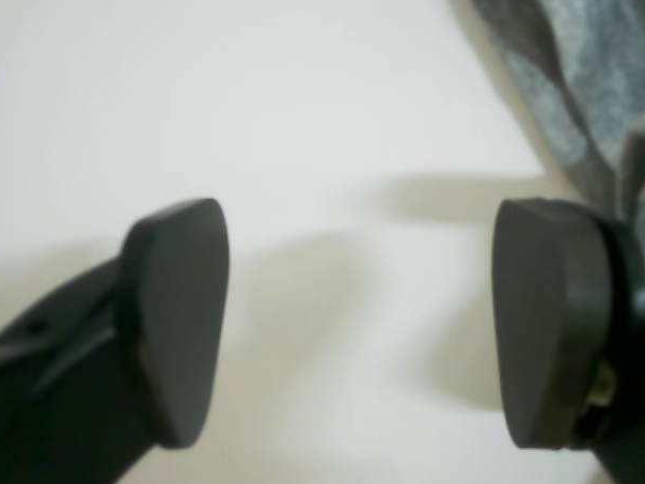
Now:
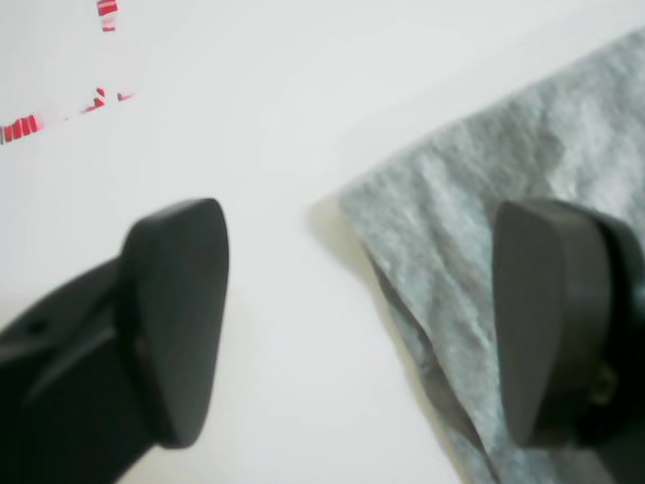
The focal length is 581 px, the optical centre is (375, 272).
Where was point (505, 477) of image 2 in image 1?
[594, 116]
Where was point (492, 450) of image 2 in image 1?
[576, 77]
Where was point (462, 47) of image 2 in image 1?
out of view
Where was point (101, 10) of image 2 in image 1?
out of view
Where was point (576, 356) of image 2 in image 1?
on the gripper
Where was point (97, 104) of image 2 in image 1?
out of view
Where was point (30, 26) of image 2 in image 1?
out of view
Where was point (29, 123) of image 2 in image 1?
out of view
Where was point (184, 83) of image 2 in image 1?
out of view
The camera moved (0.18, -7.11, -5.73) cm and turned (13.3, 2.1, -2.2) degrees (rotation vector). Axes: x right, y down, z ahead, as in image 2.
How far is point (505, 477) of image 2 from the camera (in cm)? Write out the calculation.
Same point in image 1: (594, 116)
Lens distortion: small
With the camera's turn undone = (594, 116) rotated by (-13.3, -2.1, 2.2) degrees = (566, 263)
Parallax in y = 263 - 477 = -214 px
Pixels from centre = 263 - 272 = -9 px
Depth = (focal length * move down - pixels from centre * move ahead) / parallax = (581 * (-7.11) - (-9) * (-5.73)) / (-214) = (-4130.91 - 51.57) / (-214) = -4182.48 / (-214) = 19.5 cm
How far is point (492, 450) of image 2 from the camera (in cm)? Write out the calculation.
Same point in image 1: (576, 77)
Lens distortion: small
With the camera's turn undone = (576, 77) rotated by (-13.3, -2.1, 2.2) degrees = (548, 227)
Parallax in y = 227 - 450 = -223 px
Pixels from centre = 227 - 272 = -45 px
Depth = (focal length * move down - pixels from centre * move ahead) / parallax = (581 * (-7.11) - (-45) * (-5.73)) / (-223) = (-4130.91 - 257.85) / (-223) = -4388.76 / (-223) = 19.7 cm
